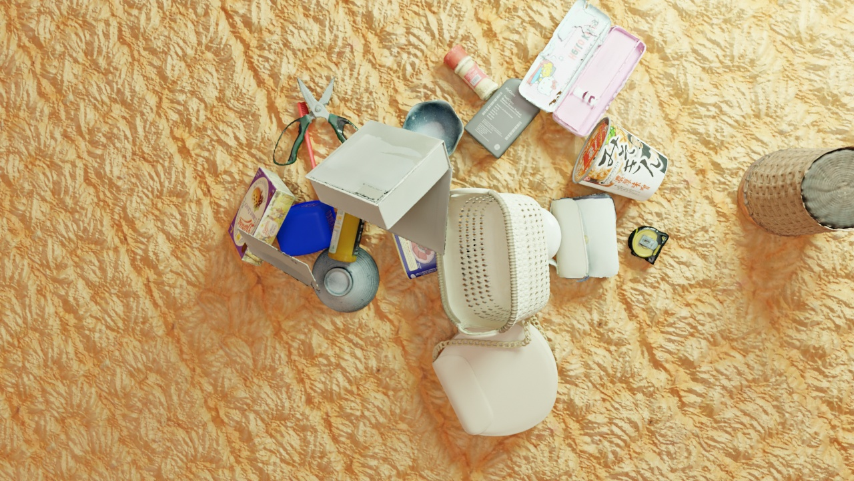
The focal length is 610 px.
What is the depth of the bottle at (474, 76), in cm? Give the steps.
Opposite edges: (448, 51), (492, 94)
Physical size ≈ 11.1 cm
Size in the image = √((492 − 448)² + (94 − 51)²) = 62 px
Distance = focal length × physical size / size in the image = 610 × 11.1 / 62 = 109.2 cm
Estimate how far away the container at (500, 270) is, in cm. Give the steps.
Opposite edges: (485, 188), (485, 335)
Physical size ≈ 25.0 cm
Size in the image = 335 − 188 = 147 px
Distance = focal length × physical size / size in the image = 610 × 25.0 / 147 = 103.7 cm
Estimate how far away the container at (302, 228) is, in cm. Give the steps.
Opposite edges: (279, 228), (333, 228)
Physical size ≈ 10.1 cm
Size in the image = 333 − 279 = 54 px
Distance = focal length × physical size / size in the image = 610 × 10.1 / 54 = 114.1 cm
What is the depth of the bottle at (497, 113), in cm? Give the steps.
Opposite edges: (521, 80), (471, 136)
Physical size ≈ 13.5 cm
Size in the image = √((521 − 471)² + (136 − 80)²) = 75 px
Distance = focal length × physical size / size in the image = 610 × 13.5 / 75 = 109.8 cm
